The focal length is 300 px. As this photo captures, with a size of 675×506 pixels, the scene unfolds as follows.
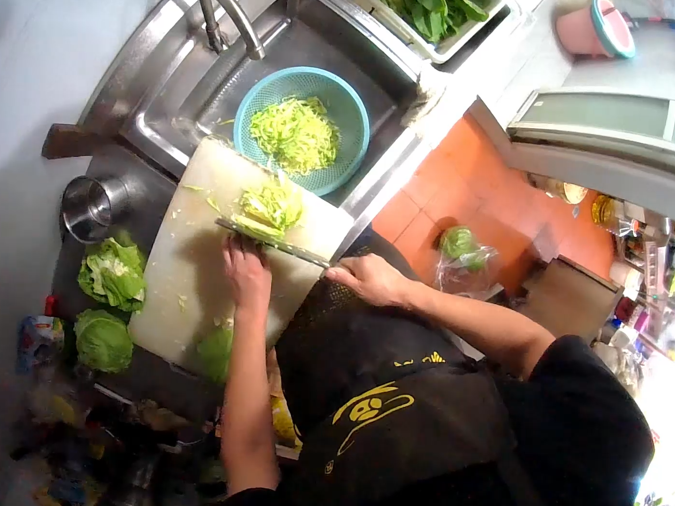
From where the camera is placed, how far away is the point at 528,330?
0.346 metres

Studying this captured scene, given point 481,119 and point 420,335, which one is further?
point 481,119

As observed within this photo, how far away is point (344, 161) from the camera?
68.6 cm

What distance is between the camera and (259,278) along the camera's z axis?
1.532 ft

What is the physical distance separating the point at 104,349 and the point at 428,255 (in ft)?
4.617

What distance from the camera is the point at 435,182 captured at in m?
1.380

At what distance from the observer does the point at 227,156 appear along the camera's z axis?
48.8cm

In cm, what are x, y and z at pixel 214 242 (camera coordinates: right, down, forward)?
(-23.7, -2.0, 53.8)

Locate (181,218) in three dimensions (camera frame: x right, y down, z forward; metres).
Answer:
(-0.294, -0.065, 0.501)

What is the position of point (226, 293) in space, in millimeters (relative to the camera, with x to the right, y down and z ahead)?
(-229, 84, 577)

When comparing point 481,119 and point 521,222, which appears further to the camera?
point 521,222

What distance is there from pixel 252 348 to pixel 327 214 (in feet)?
0.958

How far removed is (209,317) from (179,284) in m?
0.097

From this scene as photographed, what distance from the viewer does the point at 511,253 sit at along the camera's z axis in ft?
4.990

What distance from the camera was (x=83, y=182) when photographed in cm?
40.6

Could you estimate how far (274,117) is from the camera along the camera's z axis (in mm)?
634

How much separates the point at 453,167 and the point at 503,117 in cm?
38.2

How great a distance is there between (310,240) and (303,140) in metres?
0.257

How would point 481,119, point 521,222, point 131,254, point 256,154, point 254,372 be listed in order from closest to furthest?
point 254,372
point 131,254
point 256,154
point 481,119
point 521,222

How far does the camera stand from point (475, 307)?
38.9 centimetres

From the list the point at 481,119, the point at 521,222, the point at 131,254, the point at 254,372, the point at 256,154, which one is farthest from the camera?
the point at 521,222

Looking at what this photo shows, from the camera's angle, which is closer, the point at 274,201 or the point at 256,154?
the point at 274,201

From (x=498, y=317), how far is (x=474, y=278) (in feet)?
3.998
